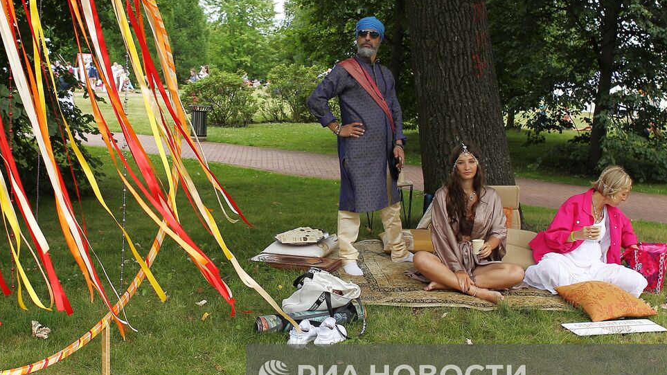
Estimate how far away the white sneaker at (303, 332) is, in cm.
477.3
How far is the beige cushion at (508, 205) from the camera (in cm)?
686.7
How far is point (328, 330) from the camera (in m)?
4.793
